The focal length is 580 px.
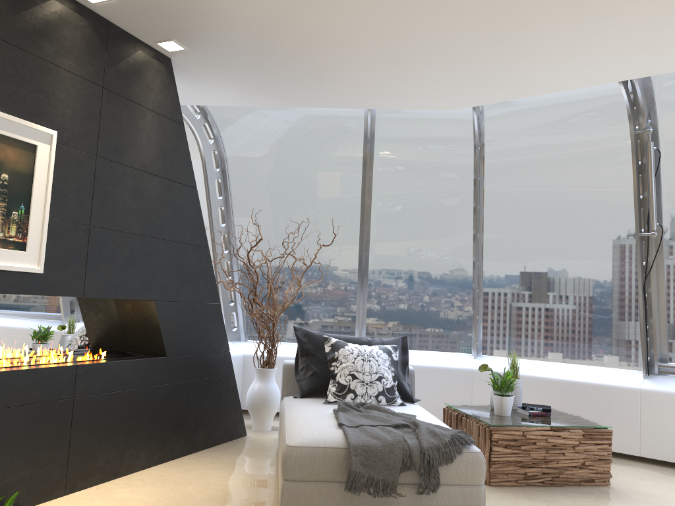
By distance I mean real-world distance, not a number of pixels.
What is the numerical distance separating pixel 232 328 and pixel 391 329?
1794 mm

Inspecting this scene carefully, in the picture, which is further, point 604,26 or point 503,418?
point 503,418

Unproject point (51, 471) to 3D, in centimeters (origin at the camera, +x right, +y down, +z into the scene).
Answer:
(-163, 124, 333)

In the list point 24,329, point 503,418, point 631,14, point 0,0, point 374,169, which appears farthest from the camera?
point 374,169

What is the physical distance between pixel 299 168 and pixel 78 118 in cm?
302

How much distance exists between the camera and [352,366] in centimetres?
451

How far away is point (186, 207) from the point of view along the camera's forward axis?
4.39m

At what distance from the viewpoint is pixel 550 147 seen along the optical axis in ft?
18.4

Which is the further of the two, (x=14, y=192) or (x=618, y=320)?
(x=618, y=320)

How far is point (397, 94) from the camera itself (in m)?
4.67

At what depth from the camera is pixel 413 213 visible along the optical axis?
6.26 meters

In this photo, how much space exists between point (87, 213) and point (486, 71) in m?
2.84

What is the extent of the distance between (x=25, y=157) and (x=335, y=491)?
2.47m

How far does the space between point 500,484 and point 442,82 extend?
2930 mm

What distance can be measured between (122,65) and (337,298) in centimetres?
353

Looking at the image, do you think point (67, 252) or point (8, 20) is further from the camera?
point (67, 252)

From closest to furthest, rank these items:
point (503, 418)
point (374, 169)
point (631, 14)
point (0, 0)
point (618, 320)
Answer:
point (0, 0) < point (631, 14) < point (503, 418) < point (618, 320) < point (374, 169)

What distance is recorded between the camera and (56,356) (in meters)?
3.54

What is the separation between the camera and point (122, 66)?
379cm

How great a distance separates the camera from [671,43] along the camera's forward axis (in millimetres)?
3572

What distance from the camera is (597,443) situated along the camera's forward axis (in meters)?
4.22

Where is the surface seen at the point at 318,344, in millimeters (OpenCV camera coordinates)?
(-162, 764, 4860)

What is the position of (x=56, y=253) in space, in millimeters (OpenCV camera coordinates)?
(-1607, 6, 3341)
